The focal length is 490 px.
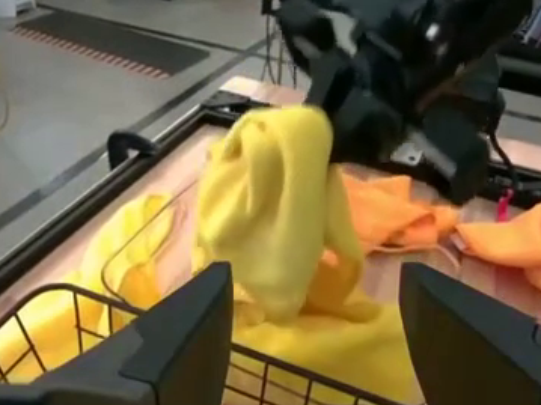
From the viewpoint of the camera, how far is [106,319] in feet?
1.298

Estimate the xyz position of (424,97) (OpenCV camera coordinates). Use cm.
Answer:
(9.7, -6.6, 30.5)

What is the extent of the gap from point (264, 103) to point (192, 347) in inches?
29.65

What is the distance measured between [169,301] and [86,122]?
8.551 ft

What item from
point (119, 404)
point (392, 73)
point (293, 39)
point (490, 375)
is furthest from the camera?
point (293, 39)

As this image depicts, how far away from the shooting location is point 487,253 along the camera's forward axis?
1.718 ft

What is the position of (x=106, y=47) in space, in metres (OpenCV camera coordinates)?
(-1.119, -1.058, 3.311)

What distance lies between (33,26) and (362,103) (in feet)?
12.826

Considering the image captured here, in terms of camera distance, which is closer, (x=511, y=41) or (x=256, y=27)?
(x=511, y=41)

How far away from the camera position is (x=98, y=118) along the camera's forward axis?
2.534m

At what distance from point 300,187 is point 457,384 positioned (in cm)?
22.4

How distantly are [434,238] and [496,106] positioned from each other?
177 mm

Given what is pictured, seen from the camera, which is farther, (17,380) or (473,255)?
(473,255)

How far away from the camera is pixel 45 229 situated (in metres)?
0.535

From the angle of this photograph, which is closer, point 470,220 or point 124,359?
point 124,359

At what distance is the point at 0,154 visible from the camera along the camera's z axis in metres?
2.227

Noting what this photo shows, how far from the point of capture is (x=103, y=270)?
470 mm

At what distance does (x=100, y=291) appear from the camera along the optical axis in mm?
446

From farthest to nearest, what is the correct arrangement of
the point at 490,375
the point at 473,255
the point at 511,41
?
the point at 511,41 → the point at 473,255 → the point at 490,375

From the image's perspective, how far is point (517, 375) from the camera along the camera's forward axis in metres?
0.064

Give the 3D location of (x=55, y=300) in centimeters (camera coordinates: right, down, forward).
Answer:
(-19.4, 8.8, 44.0)

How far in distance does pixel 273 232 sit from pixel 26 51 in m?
3.432

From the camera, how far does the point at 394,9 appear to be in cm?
26.3
